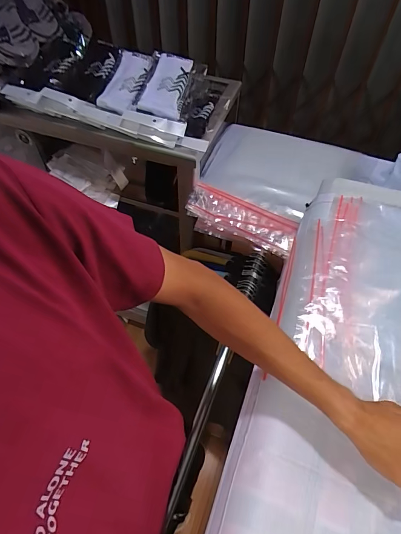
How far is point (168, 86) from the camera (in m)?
0.763
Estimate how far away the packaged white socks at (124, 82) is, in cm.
78.5
